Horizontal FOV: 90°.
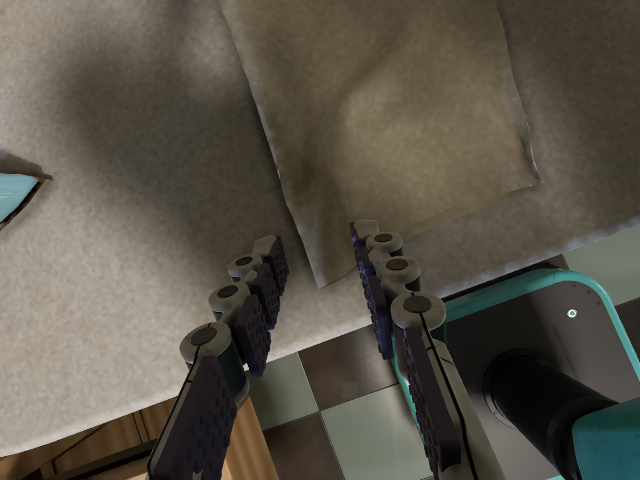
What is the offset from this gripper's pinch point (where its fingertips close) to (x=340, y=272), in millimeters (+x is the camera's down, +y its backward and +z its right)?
(7, -39, 13)

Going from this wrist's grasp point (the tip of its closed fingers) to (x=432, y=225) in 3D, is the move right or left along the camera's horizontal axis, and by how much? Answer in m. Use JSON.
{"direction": "right", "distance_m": 0.071}

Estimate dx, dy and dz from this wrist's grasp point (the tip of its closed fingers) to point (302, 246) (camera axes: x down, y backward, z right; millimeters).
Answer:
(-8, -58, -10)

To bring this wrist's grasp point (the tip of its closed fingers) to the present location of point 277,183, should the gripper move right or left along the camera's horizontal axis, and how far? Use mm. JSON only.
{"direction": "left", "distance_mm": 27}

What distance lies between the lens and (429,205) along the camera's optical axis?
199 millimetres

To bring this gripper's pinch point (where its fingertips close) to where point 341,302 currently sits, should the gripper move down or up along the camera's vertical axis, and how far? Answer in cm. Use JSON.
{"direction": "down", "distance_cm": 2.8}

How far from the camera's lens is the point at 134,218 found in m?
0.219

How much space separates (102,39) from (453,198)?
0.266 meters

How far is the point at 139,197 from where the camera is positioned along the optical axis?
0.219 metres

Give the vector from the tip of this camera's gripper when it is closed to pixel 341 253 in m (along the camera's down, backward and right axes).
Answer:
(-0.004, -0.042, 0.014)

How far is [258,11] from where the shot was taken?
0.204 m

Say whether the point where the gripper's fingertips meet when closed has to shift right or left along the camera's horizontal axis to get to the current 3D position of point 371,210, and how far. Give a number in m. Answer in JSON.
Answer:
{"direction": "right", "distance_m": 0.033}

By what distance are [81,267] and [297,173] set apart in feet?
0.535

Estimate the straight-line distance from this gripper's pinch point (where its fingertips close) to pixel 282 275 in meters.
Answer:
0.019

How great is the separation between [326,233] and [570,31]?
0.643 ft

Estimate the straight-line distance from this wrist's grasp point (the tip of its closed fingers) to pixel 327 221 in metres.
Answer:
0.047

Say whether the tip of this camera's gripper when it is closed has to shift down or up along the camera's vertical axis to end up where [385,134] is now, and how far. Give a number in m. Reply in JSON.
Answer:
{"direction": "up", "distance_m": 0.079}

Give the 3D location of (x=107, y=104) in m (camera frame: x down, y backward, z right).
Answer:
(-0.095, -0.225, -0.149)

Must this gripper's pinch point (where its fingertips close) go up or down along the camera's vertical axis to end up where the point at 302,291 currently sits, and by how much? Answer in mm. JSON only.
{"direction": "down", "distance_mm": 21}

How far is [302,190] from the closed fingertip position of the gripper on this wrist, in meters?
0.068
